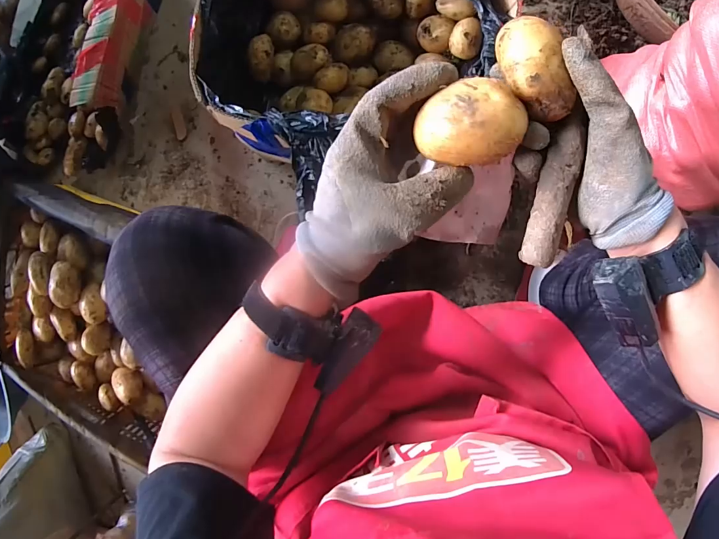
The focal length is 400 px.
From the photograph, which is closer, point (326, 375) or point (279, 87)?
point (326, 375)

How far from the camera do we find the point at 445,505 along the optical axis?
0.722ft

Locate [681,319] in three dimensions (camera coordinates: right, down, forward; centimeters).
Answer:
(23.0, 3.6, 22.2)

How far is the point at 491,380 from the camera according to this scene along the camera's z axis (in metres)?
0.388

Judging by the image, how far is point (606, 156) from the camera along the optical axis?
0.707 ft

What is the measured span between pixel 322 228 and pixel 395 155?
77mm

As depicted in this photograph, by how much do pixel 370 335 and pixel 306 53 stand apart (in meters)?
0.524

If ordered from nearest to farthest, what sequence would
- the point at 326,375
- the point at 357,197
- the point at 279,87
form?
the point at 357,197 → the point at 326,375 → the point at 279,87

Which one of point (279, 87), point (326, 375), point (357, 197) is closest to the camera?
point (357, 197)

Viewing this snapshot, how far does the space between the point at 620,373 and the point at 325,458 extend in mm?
308

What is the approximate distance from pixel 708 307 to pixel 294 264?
29.7cm

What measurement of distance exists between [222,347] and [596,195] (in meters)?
0.289

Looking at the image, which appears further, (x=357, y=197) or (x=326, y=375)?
(x=326, y=375)

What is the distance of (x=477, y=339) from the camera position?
0.414m

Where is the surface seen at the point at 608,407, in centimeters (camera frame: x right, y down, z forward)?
(24.1, 14.1, 32.8)

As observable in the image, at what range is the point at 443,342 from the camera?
1.384ft

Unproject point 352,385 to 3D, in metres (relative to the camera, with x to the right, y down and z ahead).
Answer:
(-0.011, 0.123, 0.422)

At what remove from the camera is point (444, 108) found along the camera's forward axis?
23.1 centimetres

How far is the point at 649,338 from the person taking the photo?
22.3 centimetres

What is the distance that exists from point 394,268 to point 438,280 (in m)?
0.092

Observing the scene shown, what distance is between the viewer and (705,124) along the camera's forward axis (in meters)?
0.347

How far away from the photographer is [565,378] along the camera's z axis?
36.1 cm
